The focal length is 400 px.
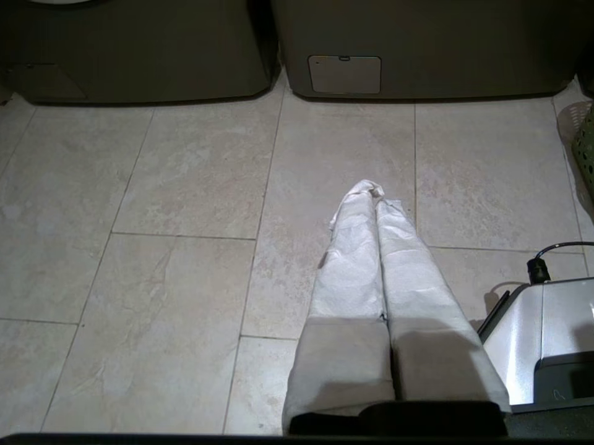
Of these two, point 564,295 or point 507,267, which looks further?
point 507,267

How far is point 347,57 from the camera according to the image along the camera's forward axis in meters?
0.847

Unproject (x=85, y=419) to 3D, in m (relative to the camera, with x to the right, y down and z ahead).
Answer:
(-0.374, 0.352, 0.745)

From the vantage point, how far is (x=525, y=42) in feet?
2.511

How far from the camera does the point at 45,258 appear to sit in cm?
90.9

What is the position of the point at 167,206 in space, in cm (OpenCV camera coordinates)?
(-28.4, -3.7, 92.1)

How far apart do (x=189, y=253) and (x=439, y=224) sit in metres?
0.521

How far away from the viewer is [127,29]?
33.52 inches

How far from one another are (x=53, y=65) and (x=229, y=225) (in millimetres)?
548

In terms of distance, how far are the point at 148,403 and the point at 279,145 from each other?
590 mm

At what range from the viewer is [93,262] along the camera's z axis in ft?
2.912

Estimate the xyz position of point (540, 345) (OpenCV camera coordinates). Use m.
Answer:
(0.303, 0.154, 0.468)

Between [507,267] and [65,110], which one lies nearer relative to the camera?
[507,267]

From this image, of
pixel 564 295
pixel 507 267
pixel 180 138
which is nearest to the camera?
pixel 564 295

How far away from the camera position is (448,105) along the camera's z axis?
92.4 centimetres

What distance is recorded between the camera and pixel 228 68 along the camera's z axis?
0.933 metres

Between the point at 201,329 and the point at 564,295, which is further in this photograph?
the point at 201,329

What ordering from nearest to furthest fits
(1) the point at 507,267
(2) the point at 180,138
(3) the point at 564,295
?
(3) the point at 564,295 < (1) the point at 507,267 < (2) the point at 180,138

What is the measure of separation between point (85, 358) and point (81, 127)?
1.912 ft

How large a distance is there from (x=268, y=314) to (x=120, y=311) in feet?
0.978

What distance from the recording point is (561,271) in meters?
0.719

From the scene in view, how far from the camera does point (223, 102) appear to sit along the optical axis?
3.369ft

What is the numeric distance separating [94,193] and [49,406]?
1.474ft
